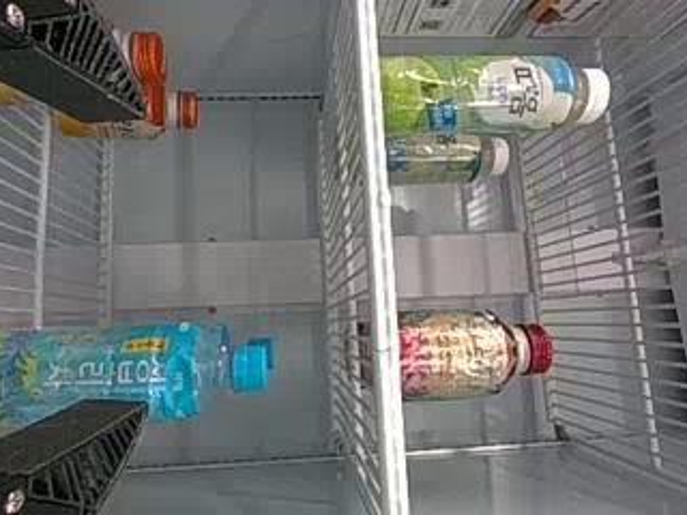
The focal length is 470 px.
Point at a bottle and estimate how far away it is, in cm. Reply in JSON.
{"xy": [449, 93], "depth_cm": 31.8}
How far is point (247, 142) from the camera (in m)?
0.644
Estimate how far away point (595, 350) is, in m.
0.595
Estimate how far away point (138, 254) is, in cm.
60.2
